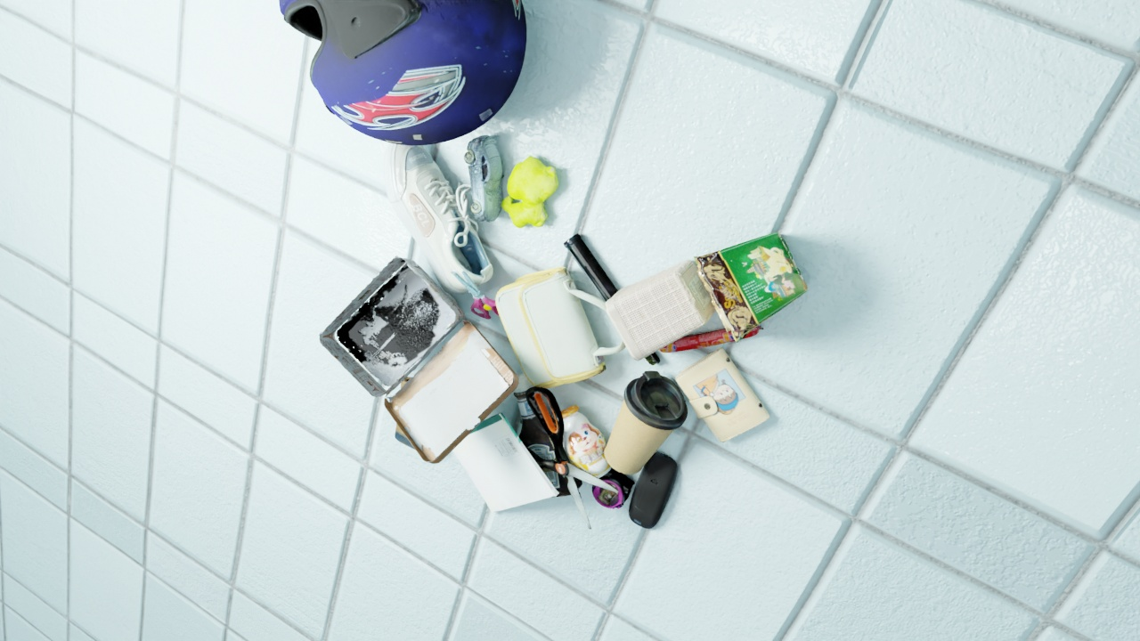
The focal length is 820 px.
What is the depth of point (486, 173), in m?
1.12
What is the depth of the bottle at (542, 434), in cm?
125.0
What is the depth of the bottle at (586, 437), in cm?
121.0
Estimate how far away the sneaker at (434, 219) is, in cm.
116.4
